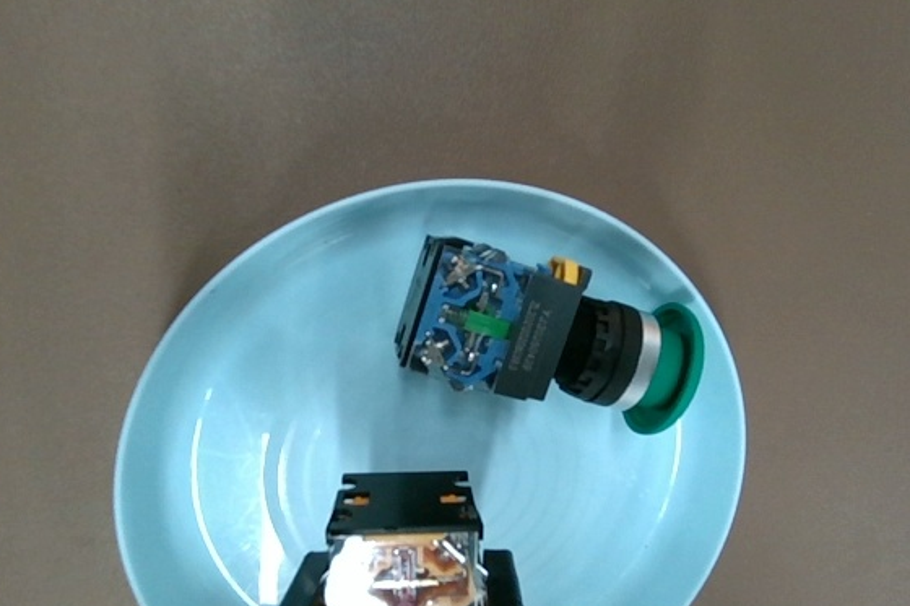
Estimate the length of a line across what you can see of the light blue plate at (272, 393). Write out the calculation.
Actual span ≈ 17.3 cm
Opposite edges: (126, 422), (743, 413)
Apparent span = √((743 - 126)² + (422 - 413)²) = 617 px
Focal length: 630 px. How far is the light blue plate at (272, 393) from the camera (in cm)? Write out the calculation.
Depth = focal length · actual span / apparent span = 630 · 17.3 / 617 = 17.7 cm
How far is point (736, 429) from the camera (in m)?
0.19
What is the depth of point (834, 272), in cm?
20.5
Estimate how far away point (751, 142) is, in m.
0.19
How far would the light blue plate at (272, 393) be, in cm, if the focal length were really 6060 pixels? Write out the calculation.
Depth = focal length · actual span / apparent span = 6060 · 17.3 / 617 = 169.9 cm
